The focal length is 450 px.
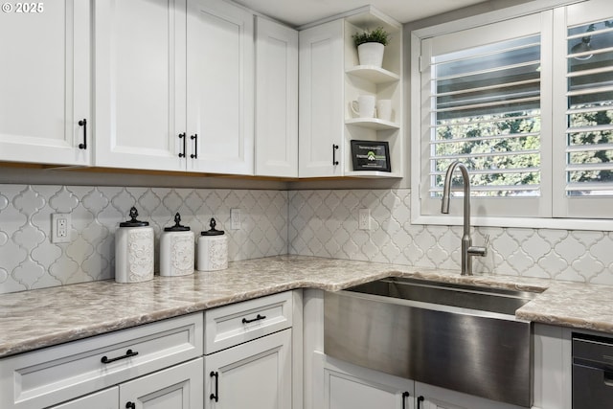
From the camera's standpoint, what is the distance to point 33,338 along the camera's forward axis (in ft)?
3.78

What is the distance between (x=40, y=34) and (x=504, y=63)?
1.99 m

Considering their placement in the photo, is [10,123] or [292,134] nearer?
[10,123]

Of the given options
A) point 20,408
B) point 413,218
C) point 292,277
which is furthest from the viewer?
point 413,218

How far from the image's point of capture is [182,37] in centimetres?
194

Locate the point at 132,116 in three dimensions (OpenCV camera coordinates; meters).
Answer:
(-0.68, -0.35, 1.76)

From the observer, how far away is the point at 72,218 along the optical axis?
190 cm

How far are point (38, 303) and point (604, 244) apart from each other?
224cm

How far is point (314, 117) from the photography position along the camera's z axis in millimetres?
2439

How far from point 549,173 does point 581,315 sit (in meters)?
0.83

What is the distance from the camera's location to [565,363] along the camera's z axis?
142 cm

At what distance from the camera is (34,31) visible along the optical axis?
1.49m

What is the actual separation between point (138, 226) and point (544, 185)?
184 centimetres

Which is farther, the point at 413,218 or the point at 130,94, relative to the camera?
the point at 413,218

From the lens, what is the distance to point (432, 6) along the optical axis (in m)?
2.27

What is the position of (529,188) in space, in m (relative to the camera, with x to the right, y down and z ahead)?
(1.04, -0.08, 2.09)

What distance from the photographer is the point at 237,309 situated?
5.64ft

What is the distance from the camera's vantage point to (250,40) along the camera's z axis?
89.3 inches

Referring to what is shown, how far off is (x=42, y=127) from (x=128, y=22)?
0.55 metres

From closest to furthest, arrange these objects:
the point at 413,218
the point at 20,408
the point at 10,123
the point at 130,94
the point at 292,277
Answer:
the point at 20,408 → the point at 10,123 → the point at 130,94 → the point at 292,277 → the point at 413,218

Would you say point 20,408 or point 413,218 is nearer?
point 20,408

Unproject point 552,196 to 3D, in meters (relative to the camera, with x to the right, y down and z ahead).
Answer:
(1.11, -0.03, 2.03)

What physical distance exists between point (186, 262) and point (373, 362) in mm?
974
